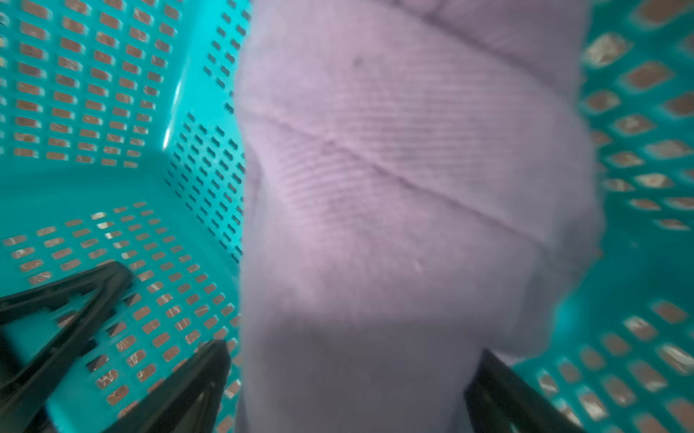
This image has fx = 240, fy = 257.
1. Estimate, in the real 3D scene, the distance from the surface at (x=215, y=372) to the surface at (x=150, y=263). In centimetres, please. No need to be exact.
Close to 14 cm.
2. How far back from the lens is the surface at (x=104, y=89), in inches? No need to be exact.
The camera is 7 in from the surface at (x=104, y=89).
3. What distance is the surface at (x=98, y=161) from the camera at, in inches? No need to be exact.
Its depth is about 8 in.
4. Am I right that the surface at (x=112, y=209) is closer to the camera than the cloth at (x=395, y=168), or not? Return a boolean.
false
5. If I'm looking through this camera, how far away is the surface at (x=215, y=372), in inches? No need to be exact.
3 in.
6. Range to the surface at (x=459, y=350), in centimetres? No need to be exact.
Roughly 7 cm.
